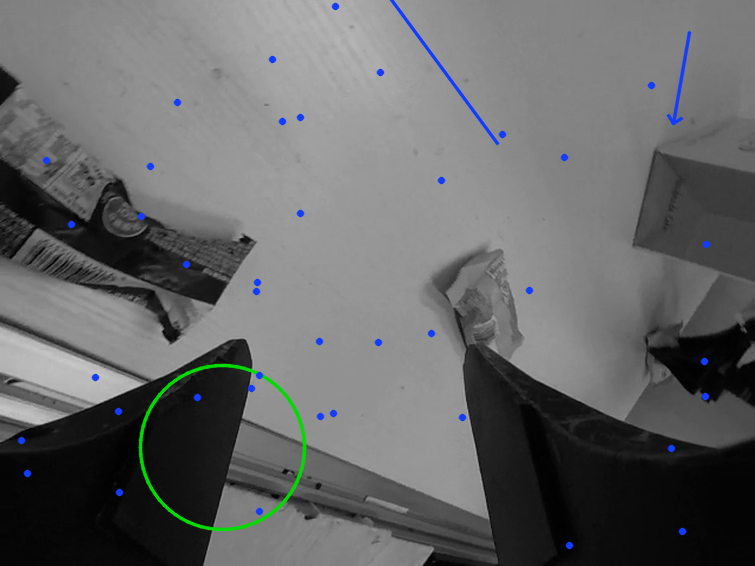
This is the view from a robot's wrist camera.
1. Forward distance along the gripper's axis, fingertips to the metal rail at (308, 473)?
2.7 cm
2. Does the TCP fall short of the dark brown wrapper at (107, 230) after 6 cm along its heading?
No
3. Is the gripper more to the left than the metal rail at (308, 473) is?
No
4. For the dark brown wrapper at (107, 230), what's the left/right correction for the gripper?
Left 9.4 cm
